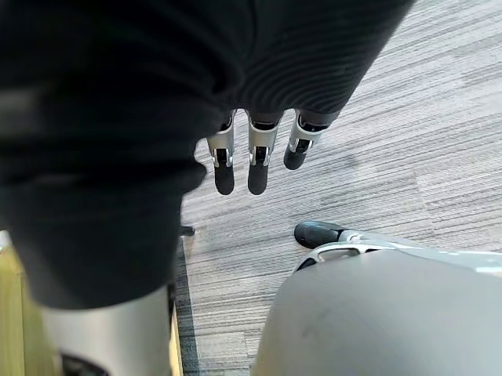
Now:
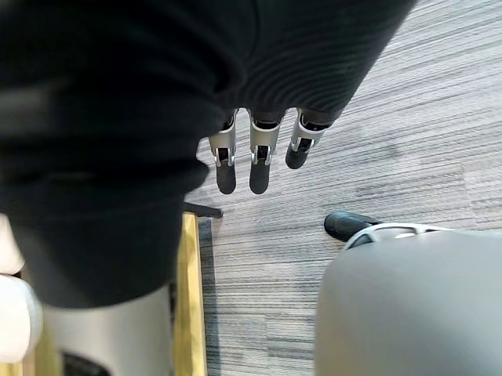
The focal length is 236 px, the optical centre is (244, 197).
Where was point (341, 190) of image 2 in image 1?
[307, 200]
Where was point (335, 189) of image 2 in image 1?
[301, 200]
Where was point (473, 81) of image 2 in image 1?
[417, 93]
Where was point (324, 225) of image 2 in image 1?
[294, 235]
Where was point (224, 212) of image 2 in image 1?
[196, 229]
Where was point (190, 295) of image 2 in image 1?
hidden
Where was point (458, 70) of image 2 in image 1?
[403, 83]
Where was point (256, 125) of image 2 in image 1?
on the gripper
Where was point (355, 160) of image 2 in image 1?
[318, 170]
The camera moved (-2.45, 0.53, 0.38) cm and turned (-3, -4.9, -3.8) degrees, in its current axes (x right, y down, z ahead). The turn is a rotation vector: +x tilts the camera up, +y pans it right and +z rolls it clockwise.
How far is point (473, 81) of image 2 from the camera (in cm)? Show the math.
Same point in image 1: (417, 93)
Lens distortion: too large to triangulate
Estimated depth ~ 45.7 cm
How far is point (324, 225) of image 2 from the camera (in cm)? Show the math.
Same point in image 1: (294, 235)
Lens distortion: small
With the camera's turn undone = (294, 235) rotated by (3, 4.9, 3.8) degrees = (313, 227)
Shift in x = 313 - 324 = -11 px
Pixels from centre = 313 - 244 = 69 px
Depth = (focal length * move right - pixels from centre * move ahead) / shift = (236 * (-2.45) - 69 * 0.38) / (-11) = (-578.2 - 26.22) / (-11) = -604.42 / (-11) = 54.9 cm
